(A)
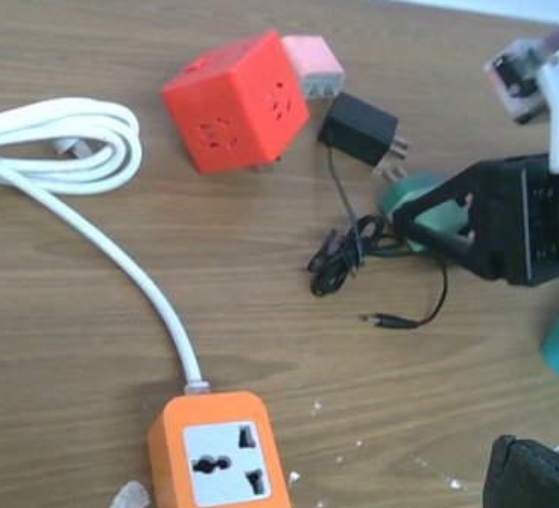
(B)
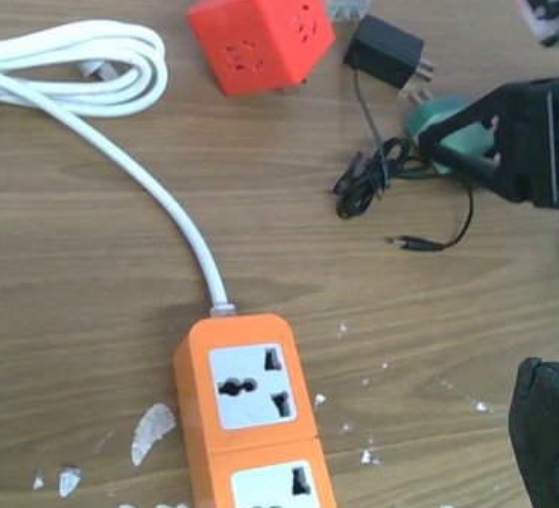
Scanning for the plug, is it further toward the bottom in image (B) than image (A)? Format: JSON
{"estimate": "no"}
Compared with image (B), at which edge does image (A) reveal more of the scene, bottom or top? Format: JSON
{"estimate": "top"}
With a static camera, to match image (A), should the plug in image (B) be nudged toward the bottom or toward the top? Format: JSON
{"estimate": "toward the bottom"}
